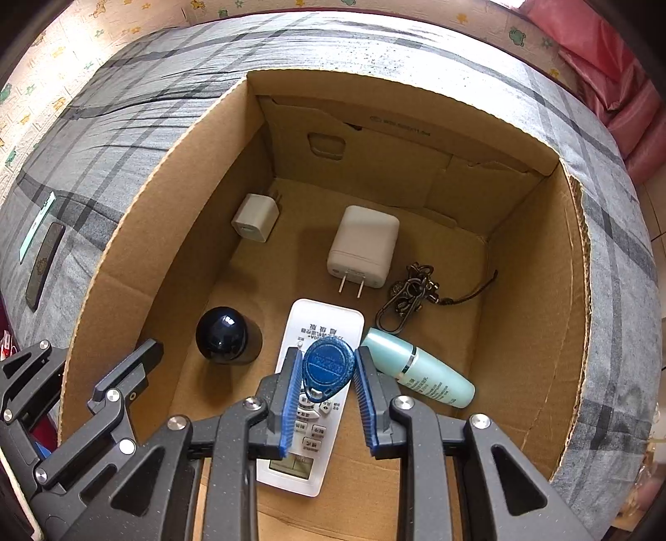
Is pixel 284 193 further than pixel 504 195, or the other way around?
pixel 284 193

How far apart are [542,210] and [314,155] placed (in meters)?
0.173

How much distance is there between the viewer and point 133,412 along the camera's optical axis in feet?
0.389

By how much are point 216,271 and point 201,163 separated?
0.090m

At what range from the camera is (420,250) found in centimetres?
19.5

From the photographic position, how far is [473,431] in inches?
2.48

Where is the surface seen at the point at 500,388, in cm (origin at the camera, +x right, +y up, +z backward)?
(10.1, -5.9, -11.7)

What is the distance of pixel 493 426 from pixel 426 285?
116 mm

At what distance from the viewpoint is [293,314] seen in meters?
0.159

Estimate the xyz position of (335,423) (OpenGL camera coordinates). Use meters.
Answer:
(0.004, -0.083, -0.142)

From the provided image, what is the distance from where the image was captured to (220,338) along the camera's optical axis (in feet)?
0.472

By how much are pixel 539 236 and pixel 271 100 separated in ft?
0.655

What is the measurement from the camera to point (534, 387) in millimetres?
88

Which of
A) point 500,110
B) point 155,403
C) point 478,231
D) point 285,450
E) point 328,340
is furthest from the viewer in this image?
point 500,110

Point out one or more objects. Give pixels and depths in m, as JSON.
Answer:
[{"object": "pale-green cylindrical bottle", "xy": [418, 373], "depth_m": 0.143}, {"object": "dark metal keychain", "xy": [410, 298], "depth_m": 0.171}, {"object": "white rectangular remote control", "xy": [309, 428], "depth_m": 0.143}, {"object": "open brown cardboard box", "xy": [200, 137], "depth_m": 0.115}, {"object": "blue teardrop-shaped plastic key fob", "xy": [327, 368], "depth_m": 0.116}]

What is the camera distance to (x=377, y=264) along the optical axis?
6.52 inches

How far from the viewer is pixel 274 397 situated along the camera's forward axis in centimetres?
8.4

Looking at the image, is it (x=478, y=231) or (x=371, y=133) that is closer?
(x=371, y=133)
